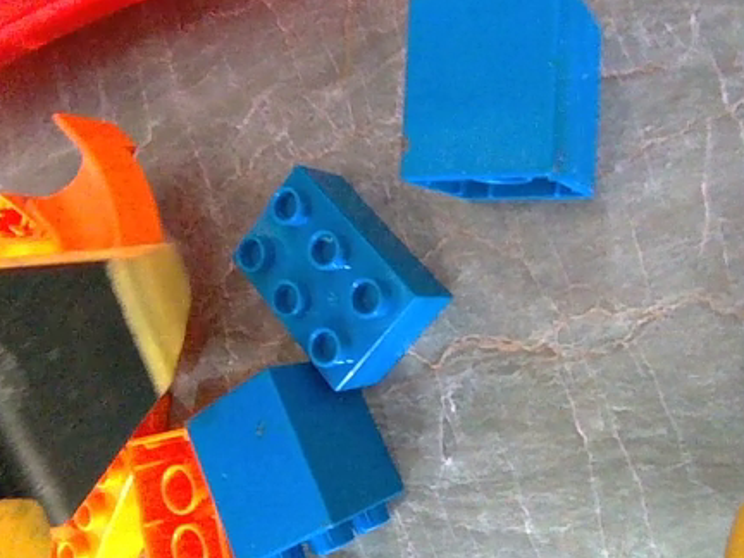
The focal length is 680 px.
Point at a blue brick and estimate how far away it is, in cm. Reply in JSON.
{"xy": [298, 467], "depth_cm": 14.9}
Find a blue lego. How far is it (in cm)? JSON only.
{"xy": [502, 100], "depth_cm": 12.6}
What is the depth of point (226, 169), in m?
0.205
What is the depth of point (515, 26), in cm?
12.5
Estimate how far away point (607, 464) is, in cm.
14.6
